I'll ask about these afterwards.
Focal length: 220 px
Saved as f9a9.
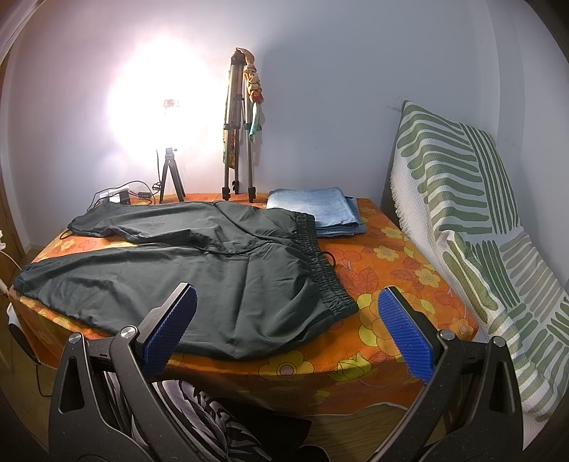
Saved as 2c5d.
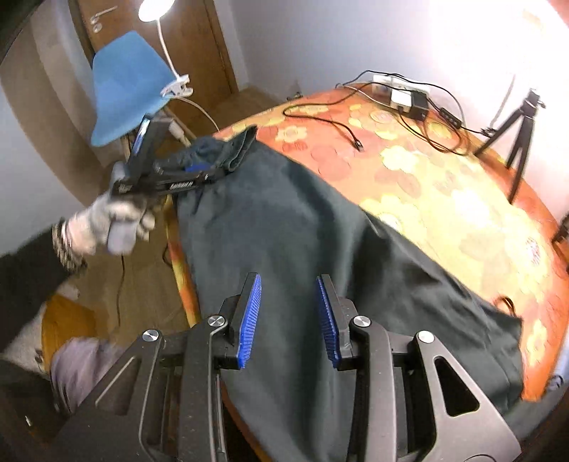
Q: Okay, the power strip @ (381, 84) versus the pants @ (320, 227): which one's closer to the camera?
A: The pants, it seems.
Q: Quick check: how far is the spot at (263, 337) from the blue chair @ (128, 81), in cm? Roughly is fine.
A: The distance is about 97 centimeters.
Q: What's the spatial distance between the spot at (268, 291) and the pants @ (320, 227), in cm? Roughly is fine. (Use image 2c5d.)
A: That's roughly 9 centimeters.
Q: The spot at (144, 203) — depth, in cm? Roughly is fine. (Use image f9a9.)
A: Approximately 68 centimeters.
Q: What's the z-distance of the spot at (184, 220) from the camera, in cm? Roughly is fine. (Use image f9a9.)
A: Its depth is about 52 centimeters.
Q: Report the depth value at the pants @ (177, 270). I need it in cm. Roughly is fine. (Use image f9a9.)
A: Looks like 35 centimeters.
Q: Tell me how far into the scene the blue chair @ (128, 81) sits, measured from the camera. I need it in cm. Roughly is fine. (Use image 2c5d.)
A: Close to 56 centimeters.
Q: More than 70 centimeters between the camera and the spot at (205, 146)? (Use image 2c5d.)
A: No
